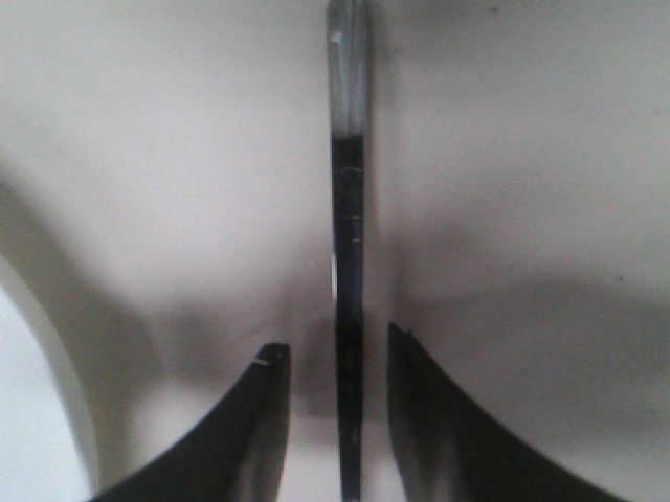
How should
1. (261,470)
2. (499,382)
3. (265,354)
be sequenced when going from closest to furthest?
(261,470) < (265,354) < (499,382)

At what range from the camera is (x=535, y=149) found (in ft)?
0.397

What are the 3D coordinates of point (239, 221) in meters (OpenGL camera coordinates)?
(-0.022, 0.004, -0.124)

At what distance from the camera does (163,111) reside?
0.393ft

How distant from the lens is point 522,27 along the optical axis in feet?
0.383

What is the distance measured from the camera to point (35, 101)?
0.120 meters

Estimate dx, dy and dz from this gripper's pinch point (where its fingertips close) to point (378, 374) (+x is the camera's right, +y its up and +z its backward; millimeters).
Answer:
(9, -2, -13)

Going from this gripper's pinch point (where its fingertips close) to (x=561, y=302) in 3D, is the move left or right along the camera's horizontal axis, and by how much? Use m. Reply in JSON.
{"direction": "right", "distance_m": 0.053}

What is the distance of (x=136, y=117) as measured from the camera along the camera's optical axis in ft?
0.394

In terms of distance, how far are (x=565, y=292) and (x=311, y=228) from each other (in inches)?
2.51

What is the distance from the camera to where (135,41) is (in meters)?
0.117

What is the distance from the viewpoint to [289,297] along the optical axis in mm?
127

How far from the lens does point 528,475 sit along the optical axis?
6.5 cm

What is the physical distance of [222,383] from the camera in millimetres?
130

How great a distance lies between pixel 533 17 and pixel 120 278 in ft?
0.373

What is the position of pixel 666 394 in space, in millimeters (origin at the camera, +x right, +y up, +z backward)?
(84, -39, -130)

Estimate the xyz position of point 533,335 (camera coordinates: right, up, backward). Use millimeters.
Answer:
(50, -24, -128)

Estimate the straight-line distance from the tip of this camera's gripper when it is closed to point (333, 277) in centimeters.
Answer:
2.4

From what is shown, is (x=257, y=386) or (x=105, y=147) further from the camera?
(x=105, y=147)

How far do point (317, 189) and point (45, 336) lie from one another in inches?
2.88

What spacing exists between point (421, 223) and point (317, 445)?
62 mm

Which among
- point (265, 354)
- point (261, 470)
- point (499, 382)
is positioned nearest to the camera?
point (261, 470)

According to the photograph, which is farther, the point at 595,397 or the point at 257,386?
the point at 595,397

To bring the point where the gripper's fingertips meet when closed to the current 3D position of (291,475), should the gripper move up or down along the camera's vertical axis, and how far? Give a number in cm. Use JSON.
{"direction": "down", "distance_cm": 2.9}

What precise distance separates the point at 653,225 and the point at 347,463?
0.095 meters

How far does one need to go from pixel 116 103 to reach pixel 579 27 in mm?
106

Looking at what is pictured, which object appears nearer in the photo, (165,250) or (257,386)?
(257,386)
